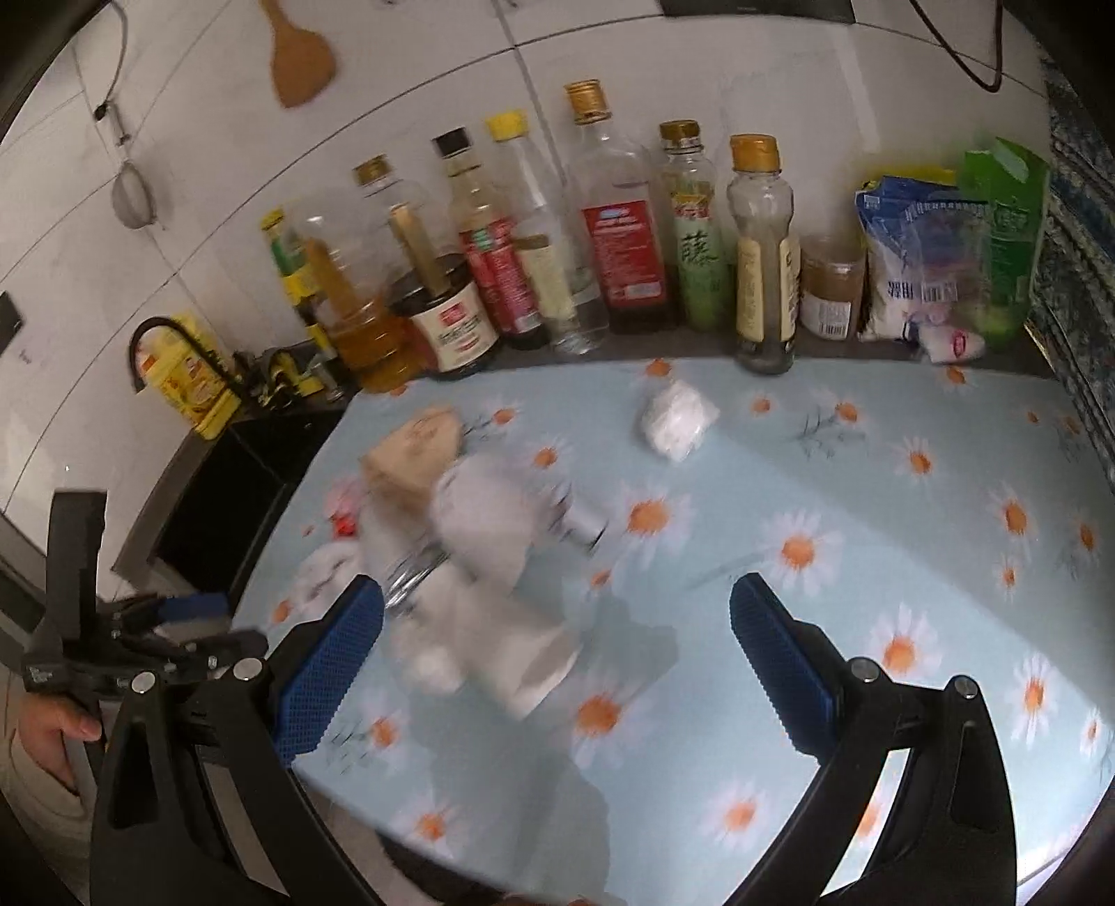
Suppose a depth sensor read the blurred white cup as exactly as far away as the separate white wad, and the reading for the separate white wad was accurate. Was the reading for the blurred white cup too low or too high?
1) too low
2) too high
2
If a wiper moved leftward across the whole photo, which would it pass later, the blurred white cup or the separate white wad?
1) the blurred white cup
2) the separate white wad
1
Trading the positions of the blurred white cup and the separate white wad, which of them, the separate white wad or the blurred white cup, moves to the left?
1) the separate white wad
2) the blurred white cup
1
